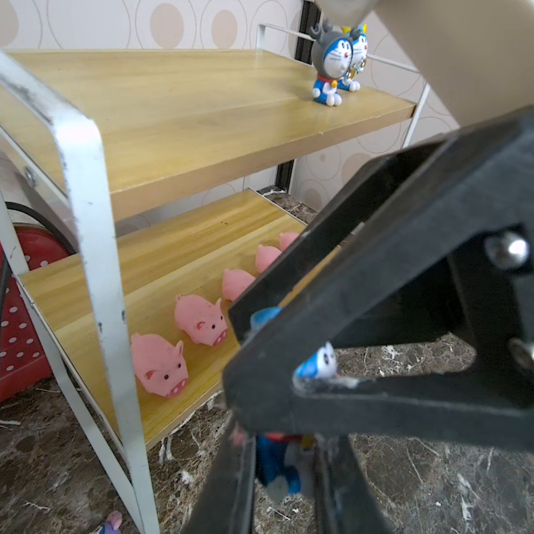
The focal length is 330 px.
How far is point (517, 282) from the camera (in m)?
0.064
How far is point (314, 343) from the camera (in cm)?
7.0
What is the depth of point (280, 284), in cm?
10.7
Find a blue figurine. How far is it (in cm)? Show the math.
Location: (331, 54)
Edges: (312, 63), (351, 61)
Span in pixels = sqrt((351 - 312)^2 + (63 - 61)^2) = 39 px
Physical span ≈ 2.7 cm
Depth = focal length * physical span / span in pixels = 330 * 2.7 / 39 = 22.8 cm
